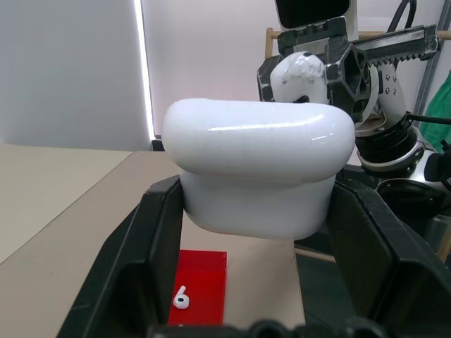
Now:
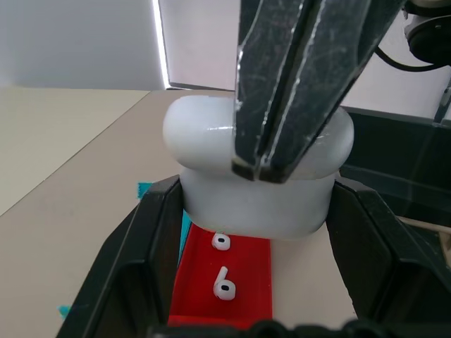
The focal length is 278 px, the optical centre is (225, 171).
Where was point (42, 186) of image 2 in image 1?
[29, 242]
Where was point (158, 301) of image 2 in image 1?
on the gripper
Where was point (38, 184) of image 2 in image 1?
[25, 240]
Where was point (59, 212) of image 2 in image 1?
[44, 269]
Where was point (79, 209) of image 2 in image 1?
[63, 266]
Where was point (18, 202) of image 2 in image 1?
[5, 258]
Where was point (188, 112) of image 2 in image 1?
on the gripper
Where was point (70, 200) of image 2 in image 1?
[54, 257]
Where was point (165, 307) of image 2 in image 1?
on the gripper
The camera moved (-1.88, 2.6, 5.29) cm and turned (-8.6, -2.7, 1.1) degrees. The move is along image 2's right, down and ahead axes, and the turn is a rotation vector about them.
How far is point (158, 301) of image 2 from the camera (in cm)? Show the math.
Same point in image 1: it moves with the camera, so can't triangulate
Depth by eye ~ 6.6 cm
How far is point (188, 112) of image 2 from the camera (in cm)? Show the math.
Same point in image 1: it moves with the camera, so can't triangulate
Depth by eye ~ 7.4 cm
